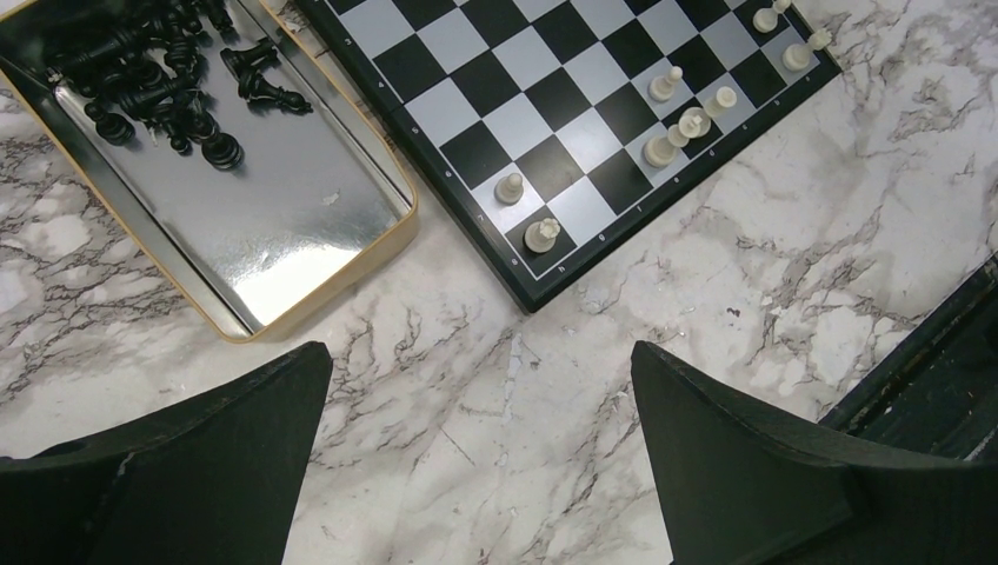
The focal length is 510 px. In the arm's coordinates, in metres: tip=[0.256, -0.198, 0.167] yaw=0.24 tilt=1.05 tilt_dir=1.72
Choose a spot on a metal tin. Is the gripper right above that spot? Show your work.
Metal tin: pixel (265, 234)
Spot straight below the gripper: (449, 365)
Error right in the picture ~ -0.105 m
Error up in the picture ~ 0.072 m
Picture right, in the arm's axes = (cos(yaw), sin(yaw)) = (cos(0.24), sin(0.24)) = (0.971, 0.238)
Picture up, in the arm's axes = (-sin(yaw), cos(yaw)) = (-0.238, 0.971)
Move = error right * picture right + error up * picture up = -0.105 * (0.971, 0.238) + 0.072 * (-0.238, 0.971) = (-0.119, 0.045) m
New position = tip + move = (0.256, -0.198) + (-0.119, 0.045) = (0.137, -0.153) m
Length of the move = sqrt((-0.119)**2 + 0.045**2) = 0.127 m
Lined up (within 0.02 m)? 0.127 >= 0.02, so no
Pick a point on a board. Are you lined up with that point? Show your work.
Board: pixel (504, 82)
Spot straight below the gripper: (449, 365)
Error right in the picture ~ 0.029 m
Error up in the picture ~ 0.167 m
Picture right, in the arm's axes = (cos(yaw), sin(yaw)) = (cos(0.24), sin(0.24)) = (0.971, 0.238)
Picture up, in the arm's axes = (-sin(yaw), cos(yaw)) = (-0.238, 0.971)
Move = error right * picture right + error up * picture up = 0.029 * (0.971, 0.238) + 0.167 * (-0.238, 0.971) = (-0.012, 0.169) m
New position = tip + move = (0.256, -0.198) + (-0.012, 0.169) = (0.244, -0.029) m
Length of the move = sqrt((-0.012)**2 + 0.169**2) = 0.169 m
Lined up (within 0.02 m)? 0.169 >= 0.02, so no
